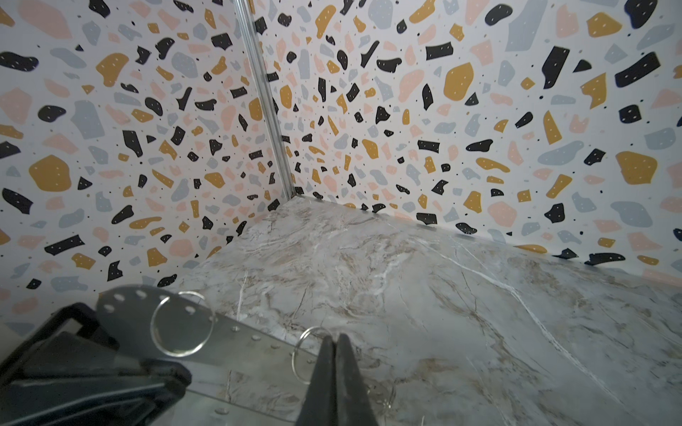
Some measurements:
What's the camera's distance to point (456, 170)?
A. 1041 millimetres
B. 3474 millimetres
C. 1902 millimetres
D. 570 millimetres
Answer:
D.
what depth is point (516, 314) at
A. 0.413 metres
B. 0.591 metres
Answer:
A.
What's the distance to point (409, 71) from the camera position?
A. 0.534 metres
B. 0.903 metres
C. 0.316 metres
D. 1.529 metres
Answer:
A.
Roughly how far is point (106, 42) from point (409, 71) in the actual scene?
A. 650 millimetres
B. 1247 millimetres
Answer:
A.
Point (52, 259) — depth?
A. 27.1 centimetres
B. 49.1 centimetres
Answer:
B.
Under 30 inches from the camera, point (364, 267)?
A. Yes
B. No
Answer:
A.
